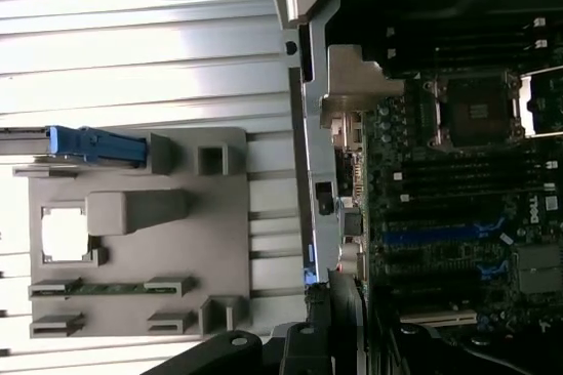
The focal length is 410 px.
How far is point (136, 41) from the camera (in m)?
0.408
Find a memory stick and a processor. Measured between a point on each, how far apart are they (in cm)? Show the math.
Memory stick: at (108, 289), depth ~ 38.4 cm
Processor: at (67, 238), depth ~ 38.5 cm
Offset across the image ~ 6.4 cm
Depth offset = 38.5 - 38.4 = 0.1 cm
Distance = sqrt(offset across the image**2 + depth offset**2) = sqrt(6.4**2 + 0.1**2) = 6.4 cm
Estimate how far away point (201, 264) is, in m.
0.404
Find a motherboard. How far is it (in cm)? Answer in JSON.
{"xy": [533, 178], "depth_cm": 39.0}
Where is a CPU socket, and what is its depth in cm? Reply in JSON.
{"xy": [472, 112], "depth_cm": 38.9}
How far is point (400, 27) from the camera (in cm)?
38.4
